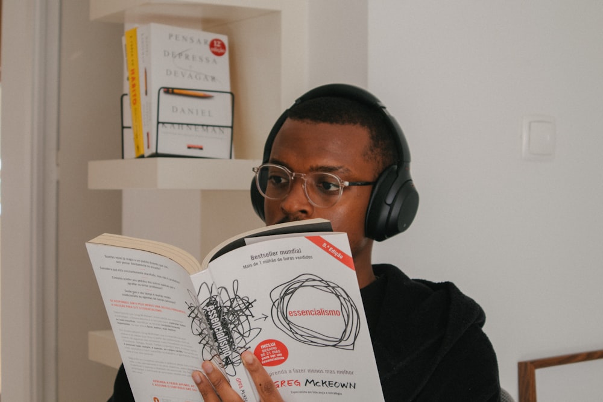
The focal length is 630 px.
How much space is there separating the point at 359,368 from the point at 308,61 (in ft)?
2.57

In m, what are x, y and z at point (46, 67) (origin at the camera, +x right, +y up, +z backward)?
(-0.83, 0.43, -2.03)

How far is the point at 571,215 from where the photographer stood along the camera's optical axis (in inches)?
57.8

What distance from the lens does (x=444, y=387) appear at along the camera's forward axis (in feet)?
3.17

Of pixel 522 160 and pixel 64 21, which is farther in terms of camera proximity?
pixel 64 21

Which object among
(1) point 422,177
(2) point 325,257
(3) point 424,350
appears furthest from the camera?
(1) point 422,177

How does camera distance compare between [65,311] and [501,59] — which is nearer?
[501,59]

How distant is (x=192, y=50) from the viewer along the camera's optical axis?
1.37 metres

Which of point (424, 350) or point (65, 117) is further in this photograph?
point (65, 117)

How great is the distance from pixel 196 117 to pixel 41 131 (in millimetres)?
880

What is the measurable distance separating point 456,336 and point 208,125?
27.7 inches

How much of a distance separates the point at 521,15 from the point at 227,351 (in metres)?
1.03

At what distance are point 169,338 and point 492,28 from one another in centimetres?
96

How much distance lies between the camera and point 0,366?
2068 millimetres

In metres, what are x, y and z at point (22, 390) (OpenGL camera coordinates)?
(-0.88, -0.60, -1.98)

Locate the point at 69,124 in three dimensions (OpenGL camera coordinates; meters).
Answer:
(-0.77, 0.25, -2.08)

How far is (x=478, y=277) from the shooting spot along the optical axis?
53.4 inches

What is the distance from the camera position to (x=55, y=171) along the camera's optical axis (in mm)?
2064

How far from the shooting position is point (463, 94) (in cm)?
132

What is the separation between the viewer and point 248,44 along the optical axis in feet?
4.74

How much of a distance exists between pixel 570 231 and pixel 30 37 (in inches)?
66.0

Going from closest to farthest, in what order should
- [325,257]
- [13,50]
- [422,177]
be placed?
1. [325,257]
2. [422,177]
3. [13,50]

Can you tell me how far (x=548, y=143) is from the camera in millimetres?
1410
